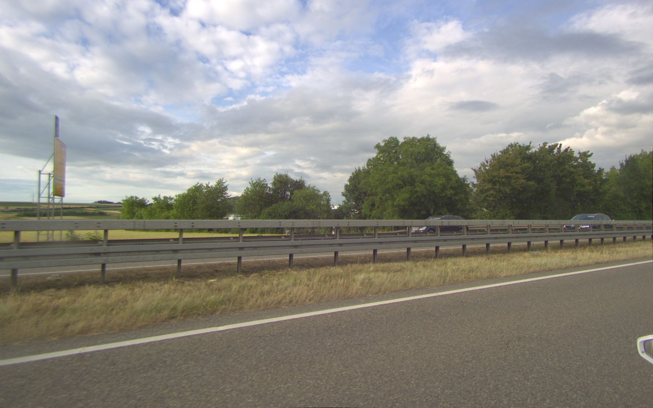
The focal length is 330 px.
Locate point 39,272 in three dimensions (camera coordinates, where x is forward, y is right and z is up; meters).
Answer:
(7.00, -6.05, -1.32)

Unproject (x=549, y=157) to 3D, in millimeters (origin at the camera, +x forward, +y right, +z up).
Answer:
(35875, 23634, 5055)

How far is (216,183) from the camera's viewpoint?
6712 cm

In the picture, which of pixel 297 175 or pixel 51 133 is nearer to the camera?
pixel 51 133

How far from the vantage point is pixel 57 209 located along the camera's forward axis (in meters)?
16.3

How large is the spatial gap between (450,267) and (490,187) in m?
28.4

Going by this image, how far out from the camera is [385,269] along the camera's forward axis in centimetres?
797

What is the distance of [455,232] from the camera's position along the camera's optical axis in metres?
12.1

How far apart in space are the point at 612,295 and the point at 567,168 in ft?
125

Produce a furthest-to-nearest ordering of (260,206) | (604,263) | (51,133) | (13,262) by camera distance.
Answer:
(260,206)
(51,133)
(604,263)
(13,262)

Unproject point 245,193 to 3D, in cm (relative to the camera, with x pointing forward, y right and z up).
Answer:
(6598, -1649, 241)

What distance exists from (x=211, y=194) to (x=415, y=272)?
6250 cm

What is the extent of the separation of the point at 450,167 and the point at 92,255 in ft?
108

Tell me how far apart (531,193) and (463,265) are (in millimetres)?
34011

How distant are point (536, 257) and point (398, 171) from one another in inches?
947

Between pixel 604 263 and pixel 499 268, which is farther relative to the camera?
pixel 604 263

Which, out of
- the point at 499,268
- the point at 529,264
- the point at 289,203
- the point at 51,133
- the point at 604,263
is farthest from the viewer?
the point at 289,203

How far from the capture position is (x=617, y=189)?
44986 millimetres

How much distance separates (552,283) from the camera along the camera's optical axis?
6.81m

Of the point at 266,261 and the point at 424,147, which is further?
the point at 424,147

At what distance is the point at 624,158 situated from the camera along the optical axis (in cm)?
4679

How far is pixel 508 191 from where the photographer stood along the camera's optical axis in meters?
33.3

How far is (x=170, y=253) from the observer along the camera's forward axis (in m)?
6.76
